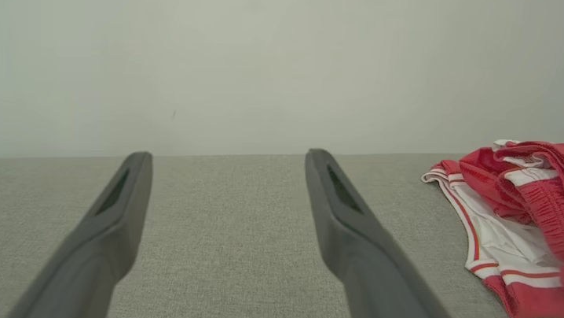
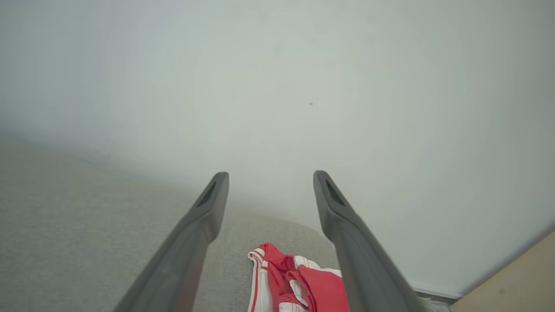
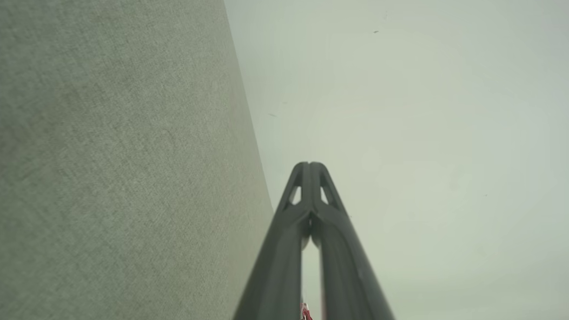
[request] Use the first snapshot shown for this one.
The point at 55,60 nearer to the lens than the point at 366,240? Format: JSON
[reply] {"estimate": false}
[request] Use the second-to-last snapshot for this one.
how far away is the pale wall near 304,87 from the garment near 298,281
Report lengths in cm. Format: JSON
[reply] {"estimate_cm": 35.9}
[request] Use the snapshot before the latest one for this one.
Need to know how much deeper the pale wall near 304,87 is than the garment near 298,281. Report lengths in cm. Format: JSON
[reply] {"estimate_cm": 17.8}
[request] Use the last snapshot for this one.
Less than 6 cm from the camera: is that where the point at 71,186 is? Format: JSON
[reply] {"estimate": false}
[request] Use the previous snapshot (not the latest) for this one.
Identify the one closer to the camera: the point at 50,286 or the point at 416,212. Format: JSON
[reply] {"estimate": "point at 50,286"}
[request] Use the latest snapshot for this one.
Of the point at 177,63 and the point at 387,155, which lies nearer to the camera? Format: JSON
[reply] {"estimate": "point at 177,63"}
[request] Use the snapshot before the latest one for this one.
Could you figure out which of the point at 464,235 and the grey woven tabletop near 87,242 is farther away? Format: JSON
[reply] {"estimate": "point at 464,235"}
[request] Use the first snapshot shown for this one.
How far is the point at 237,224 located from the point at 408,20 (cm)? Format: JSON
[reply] {"estimate_cm": 44.4}
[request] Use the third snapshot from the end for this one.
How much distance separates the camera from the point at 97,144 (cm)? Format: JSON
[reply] {"estimate_cm": 67.1}
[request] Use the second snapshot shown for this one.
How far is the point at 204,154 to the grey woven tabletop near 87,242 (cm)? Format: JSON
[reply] {"estimate_cm": 29.5}
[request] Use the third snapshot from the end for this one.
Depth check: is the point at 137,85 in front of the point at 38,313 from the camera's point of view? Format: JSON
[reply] {"estimate": false}
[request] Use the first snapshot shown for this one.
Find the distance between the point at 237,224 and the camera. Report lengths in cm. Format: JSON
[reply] {"estimate_cm": 34.7}
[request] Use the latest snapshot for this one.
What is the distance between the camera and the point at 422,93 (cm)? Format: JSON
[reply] {"estimate_cm": 55.3}
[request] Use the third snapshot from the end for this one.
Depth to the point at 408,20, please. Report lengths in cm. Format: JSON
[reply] {"estimate_cm": 60.7}
